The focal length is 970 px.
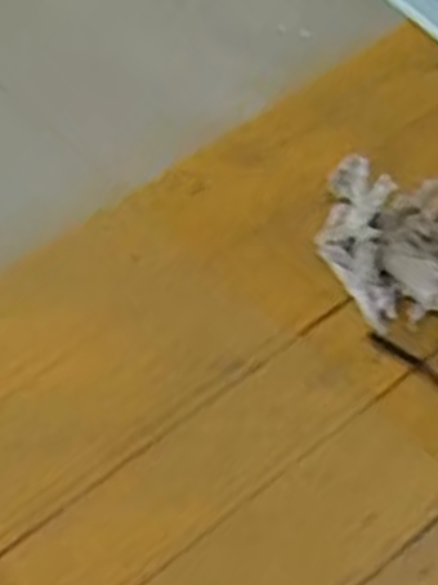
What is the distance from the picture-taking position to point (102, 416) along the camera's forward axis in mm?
732

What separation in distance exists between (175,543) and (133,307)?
0.191 metres

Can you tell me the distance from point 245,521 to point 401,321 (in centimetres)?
21.4

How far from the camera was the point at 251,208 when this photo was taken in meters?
0.820

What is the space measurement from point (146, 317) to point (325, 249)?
162 mm

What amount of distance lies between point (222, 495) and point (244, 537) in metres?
0.038

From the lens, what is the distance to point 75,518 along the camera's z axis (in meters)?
0.677

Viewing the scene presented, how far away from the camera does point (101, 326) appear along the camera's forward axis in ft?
2.492

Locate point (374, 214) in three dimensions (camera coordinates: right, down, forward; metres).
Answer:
(0.127, -0.063, 0.801)

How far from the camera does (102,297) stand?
30.38 inches

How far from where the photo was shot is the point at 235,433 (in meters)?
0.724

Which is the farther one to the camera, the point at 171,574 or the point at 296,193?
the point at 296,193

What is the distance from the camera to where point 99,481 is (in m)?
0.697

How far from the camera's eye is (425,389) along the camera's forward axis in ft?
2.470

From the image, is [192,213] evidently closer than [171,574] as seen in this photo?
No

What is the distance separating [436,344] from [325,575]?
8.74 inches

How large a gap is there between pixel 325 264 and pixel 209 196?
113 millimetres

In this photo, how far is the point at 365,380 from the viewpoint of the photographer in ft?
2.476

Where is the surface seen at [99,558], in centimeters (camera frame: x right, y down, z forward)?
(-8.3, 18.6, 66.6)

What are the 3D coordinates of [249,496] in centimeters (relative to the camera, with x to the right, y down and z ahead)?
(2.2, 14.8, 69.4)
